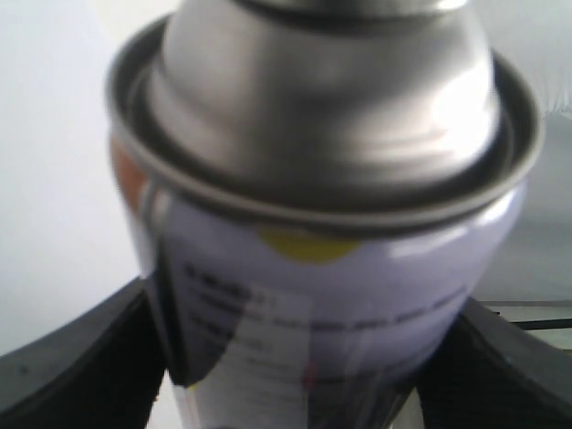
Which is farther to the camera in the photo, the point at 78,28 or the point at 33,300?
the point at 78,28

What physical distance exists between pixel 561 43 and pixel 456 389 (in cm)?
73.9

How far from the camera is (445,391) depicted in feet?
0.312

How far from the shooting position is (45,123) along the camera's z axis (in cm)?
17.2

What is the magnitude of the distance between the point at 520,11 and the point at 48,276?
2.389 ft

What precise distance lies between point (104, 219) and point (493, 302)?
1.063 m

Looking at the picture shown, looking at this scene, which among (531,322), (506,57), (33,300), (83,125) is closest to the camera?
(33,300)

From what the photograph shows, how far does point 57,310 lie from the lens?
16.8 cm

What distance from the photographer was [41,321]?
162 millimetres

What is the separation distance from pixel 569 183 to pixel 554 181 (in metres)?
0.026

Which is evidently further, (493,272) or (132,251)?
(493,272)

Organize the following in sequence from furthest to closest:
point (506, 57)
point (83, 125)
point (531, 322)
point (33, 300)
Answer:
point (531, 322) → point (506, 57) → point (83, 125) → point (33, 300)

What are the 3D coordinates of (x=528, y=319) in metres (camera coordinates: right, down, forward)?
(0.526, 0.227, 0.996)

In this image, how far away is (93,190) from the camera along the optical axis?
0.189 m

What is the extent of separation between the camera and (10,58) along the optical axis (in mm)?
161

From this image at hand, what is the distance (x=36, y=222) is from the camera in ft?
0.537

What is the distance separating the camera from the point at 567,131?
770 mm

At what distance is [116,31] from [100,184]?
78mm

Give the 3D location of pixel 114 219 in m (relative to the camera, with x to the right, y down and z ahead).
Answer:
(-0.075, 0.002, 0.198)

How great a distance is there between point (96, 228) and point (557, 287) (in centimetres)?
103.6

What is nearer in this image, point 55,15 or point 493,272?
point 55,15

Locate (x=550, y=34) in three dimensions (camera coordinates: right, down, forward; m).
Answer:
(0.391, -0.266, 0.660)

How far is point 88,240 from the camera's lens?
18.4cm
